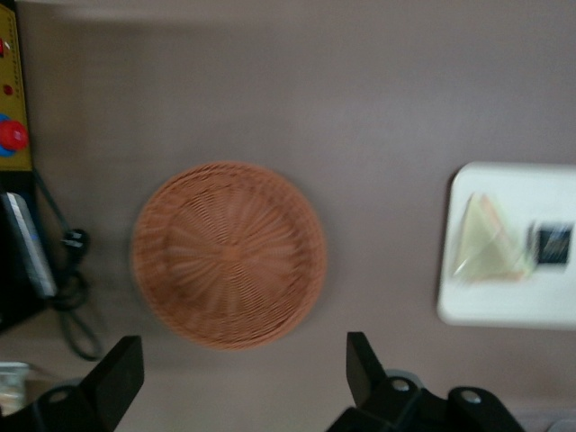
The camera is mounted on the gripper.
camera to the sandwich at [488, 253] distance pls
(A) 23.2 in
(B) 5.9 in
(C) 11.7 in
(A) 23.2 in

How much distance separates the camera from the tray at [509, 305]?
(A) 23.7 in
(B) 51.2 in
(A) 23.7 in

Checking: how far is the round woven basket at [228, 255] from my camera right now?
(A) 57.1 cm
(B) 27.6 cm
(A) 57.1 cm

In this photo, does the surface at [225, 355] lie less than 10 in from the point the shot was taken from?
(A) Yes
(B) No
(B) No

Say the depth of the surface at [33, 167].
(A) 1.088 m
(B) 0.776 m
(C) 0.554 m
(C) 0.554 m

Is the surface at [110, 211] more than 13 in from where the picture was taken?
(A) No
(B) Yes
(B) Yes

